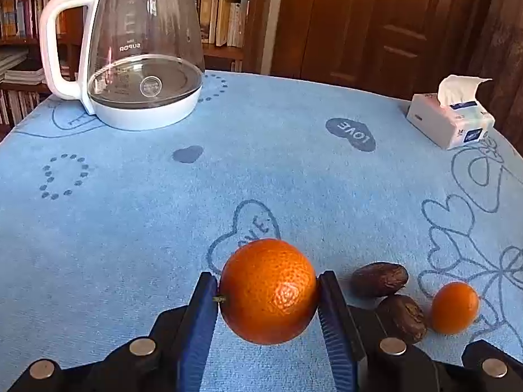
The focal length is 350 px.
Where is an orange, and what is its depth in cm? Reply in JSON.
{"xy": [269, 284], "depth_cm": 10.8}
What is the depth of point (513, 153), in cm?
48.8
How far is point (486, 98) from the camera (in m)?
0.958
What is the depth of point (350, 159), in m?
0.391
